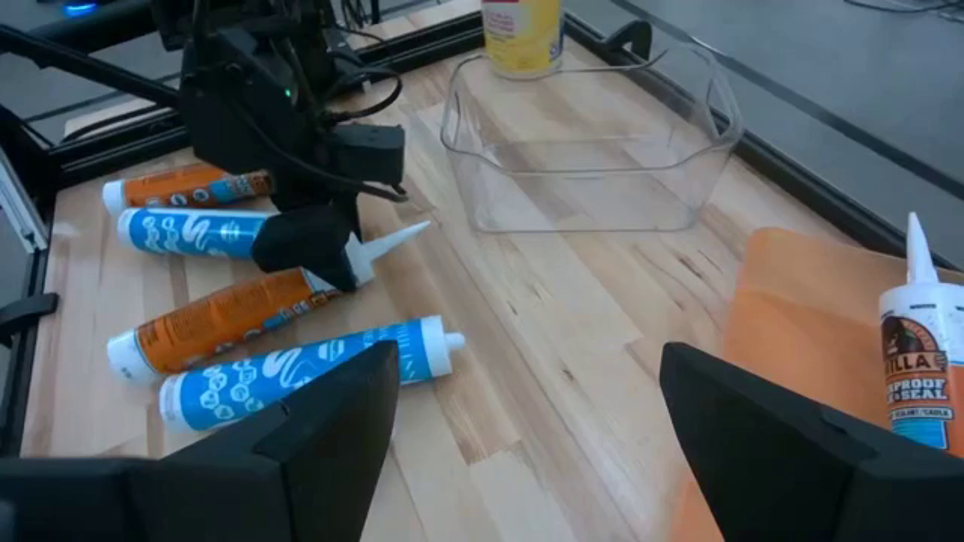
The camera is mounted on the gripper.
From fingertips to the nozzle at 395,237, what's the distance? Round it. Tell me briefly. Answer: Distance from the fingertips to the nozzle at 395,237: 15 in.
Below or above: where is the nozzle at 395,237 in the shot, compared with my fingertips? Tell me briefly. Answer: The nozzle at 395,237 appears above the fingertips in the shot.
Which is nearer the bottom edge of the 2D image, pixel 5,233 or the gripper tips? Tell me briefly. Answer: The gripper tips are closer to the bottom edge than pixel 5,233.
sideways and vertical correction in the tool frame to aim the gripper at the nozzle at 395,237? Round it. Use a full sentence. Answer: It's 4 in left and 3 in down in the gripper's frame.
